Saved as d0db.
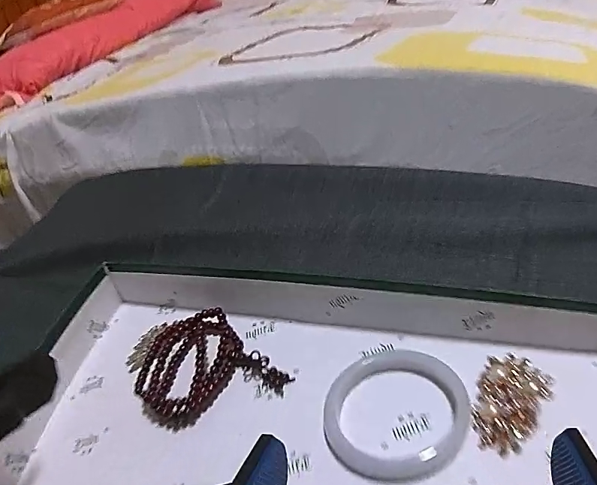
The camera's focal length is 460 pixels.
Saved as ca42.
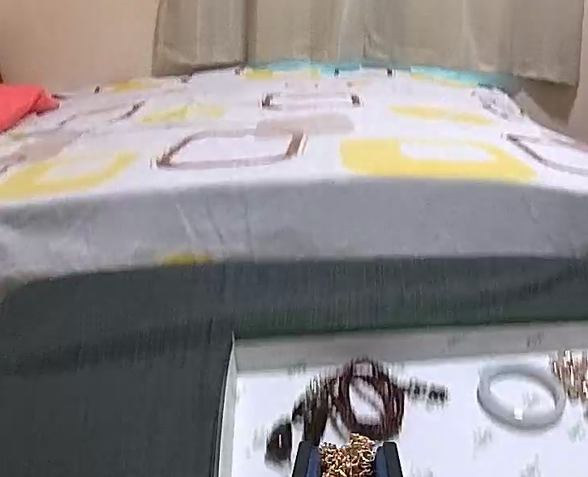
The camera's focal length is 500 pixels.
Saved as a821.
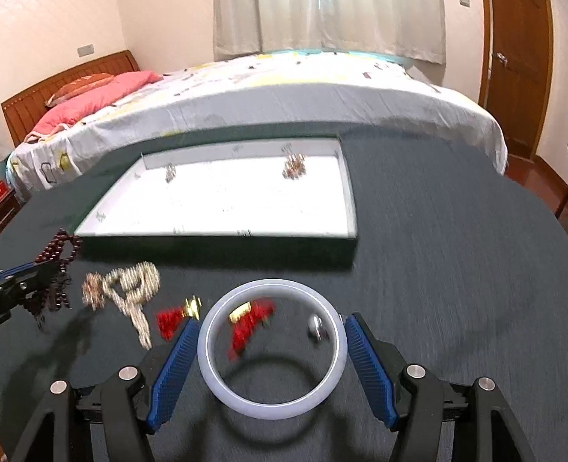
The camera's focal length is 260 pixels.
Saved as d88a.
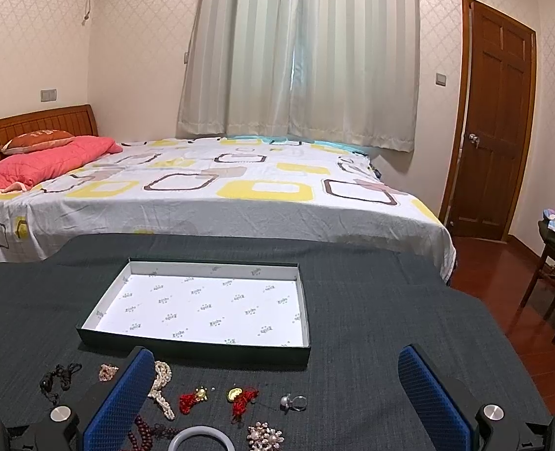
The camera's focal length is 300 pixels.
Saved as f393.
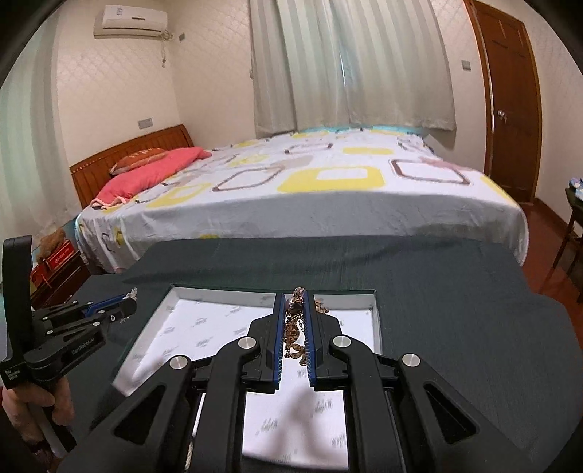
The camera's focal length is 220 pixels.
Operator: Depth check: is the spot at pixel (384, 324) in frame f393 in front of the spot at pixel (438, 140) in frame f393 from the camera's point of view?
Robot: Yes
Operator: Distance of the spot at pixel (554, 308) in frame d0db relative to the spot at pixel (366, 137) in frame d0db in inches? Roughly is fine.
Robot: 11
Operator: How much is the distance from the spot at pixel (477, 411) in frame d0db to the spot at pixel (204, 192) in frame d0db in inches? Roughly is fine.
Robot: 14
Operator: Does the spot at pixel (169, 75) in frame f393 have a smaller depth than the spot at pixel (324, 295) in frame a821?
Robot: No
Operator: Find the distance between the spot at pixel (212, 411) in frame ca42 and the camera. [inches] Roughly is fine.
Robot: 14
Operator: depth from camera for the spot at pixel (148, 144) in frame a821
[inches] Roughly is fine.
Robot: 23
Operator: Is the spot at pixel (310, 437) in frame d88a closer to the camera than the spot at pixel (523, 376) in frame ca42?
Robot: Yes
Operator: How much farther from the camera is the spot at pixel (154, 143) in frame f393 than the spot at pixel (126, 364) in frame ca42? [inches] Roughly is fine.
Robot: 47
